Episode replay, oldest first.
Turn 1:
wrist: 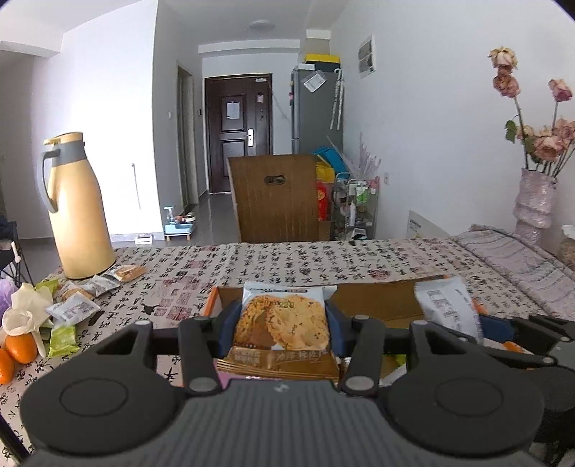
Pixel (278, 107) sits 4.22 m from the camera.
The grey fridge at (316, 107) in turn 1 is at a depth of 2.71 m.
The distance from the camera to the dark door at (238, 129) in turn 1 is 4.33 m.
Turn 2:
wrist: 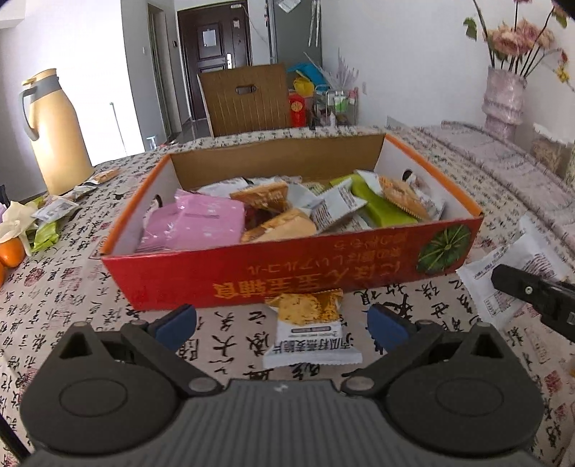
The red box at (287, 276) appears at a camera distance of 0.20 m.
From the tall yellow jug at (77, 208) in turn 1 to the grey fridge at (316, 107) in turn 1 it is 2.79 m.
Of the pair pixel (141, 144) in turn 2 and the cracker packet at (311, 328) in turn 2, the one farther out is pixel (141, 144) in turn 2.
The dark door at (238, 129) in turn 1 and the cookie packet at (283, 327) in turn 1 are 4.70 m apart.
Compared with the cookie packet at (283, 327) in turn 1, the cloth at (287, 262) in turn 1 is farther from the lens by 0.42 m.
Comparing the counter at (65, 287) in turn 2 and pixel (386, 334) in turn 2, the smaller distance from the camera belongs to pixel (386, 334) in turn 2.
